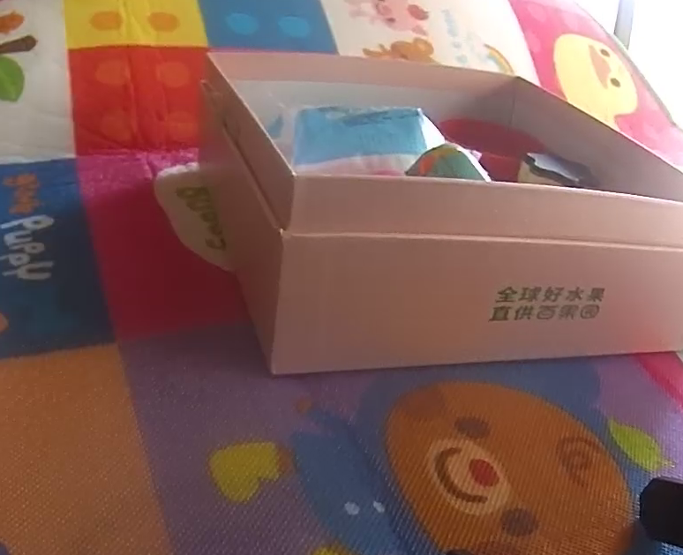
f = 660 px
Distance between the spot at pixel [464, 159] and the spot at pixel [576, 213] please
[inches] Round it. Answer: 2 inches
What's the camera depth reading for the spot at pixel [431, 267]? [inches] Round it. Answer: 8 inches
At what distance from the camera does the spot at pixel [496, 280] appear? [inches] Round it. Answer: 9 inches
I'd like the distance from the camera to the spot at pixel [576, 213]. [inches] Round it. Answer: 8 inches
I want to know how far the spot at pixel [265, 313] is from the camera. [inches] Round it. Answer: 8 inches
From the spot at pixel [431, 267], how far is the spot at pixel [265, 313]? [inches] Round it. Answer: 2 inches
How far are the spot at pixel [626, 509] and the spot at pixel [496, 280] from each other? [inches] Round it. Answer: 3 inches
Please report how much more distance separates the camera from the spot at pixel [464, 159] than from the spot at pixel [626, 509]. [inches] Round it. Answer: 2 inches
